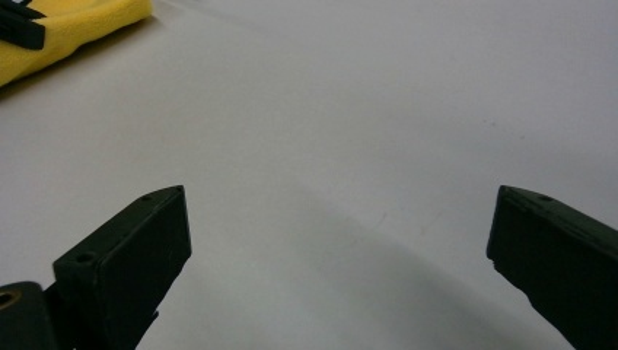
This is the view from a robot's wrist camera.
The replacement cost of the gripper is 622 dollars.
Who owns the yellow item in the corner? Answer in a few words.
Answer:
Can't tell from the photo
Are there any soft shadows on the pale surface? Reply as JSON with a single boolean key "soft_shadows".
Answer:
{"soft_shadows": true}
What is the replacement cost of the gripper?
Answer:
The gripper's replacement cost is 622 dollars.
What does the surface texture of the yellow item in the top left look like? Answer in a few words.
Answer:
Soft and slightly fuzzy
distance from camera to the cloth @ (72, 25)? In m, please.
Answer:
About 0.283m
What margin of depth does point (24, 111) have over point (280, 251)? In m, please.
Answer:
About 0.125m
